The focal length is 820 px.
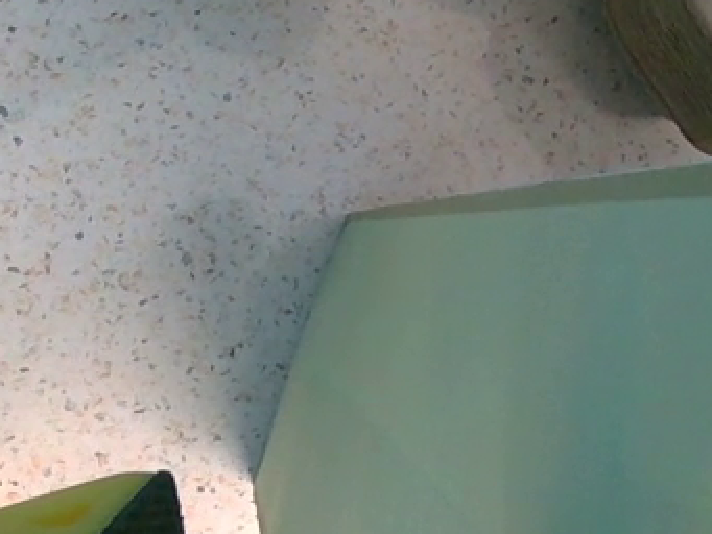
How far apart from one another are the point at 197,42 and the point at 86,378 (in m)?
0.131

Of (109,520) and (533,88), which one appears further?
(533,88)

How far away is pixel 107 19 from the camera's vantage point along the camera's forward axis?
0.299m

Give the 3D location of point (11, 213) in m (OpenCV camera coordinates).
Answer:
(-0.124, -0.019, 0.297)

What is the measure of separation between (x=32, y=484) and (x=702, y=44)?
27.6 centimetres

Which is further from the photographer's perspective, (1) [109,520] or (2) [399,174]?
(2) [399,174]

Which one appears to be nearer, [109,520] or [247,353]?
[109,520]

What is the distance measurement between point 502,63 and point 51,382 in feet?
0.696

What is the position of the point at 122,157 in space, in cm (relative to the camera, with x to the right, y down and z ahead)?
(-8.6, -4.1, 30.3)

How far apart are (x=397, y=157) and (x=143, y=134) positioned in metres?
0.097

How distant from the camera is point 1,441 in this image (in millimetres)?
301

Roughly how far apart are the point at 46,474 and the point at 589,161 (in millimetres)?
243

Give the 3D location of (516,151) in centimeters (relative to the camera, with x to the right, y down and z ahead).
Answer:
(6.6, -4.7, 32.7)

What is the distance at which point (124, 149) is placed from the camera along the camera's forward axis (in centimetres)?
30.3

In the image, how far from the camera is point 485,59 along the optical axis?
32.5 cm

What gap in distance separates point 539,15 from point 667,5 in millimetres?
82

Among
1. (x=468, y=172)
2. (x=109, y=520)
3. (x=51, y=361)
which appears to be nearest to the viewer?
(x=109, y=520)

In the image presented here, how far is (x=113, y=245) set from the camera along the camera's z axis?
0.304m

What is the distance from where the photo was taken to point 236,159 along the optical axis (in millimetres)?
310

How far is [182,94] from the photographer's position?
1.001 ft

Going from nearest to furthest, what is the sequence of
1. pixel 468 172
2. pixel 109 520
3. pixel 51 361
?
1. pixel 109 520
2. pixel 51 361
3. pixel 468 172

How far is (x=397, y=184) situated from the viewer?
1.051 ft

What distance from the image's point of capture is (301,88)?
313 mm
